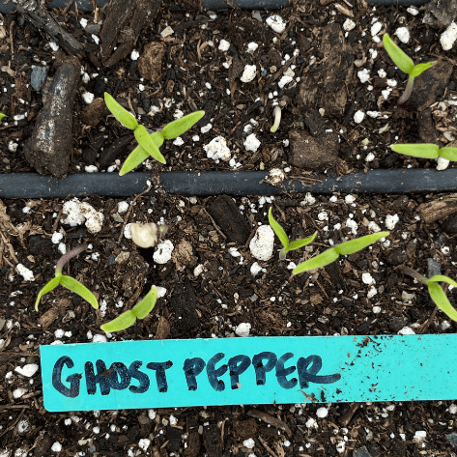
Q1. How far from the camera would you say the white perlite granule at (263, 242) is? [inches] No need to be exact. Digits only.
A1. 6

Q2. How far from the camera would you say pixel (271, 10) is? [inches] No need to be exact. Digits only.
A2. 6

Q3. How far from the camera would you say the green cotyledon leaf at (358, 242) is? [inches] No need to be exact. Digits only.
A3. 5

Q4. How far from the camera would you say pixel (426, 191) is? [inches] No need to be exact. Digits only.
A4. 6

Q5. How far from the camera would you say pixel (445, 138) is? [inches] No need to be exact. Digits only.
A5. 6

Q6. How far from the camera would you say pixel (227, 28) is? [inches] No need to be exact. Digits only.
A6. 6

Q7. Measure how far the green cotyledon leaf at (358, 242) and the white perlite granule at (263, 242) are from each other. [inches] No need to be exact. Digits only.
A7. 1

